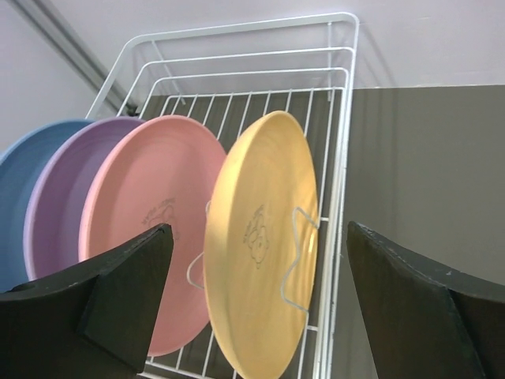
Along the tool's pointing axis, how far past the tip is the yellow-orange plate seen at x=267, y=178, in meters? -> approx. 0.072 m
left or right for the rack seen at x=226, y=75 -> left
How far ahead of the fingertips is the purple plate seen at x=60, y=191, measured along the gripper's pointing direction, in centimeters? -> approx. 6.0 cm
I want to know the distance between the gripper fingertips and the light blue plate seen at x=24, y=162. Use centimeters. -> approx. 21.6 cm
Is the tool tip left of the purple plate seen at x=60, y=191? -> no
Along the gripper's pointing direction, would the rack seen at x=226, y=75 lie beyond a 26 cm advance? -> yes
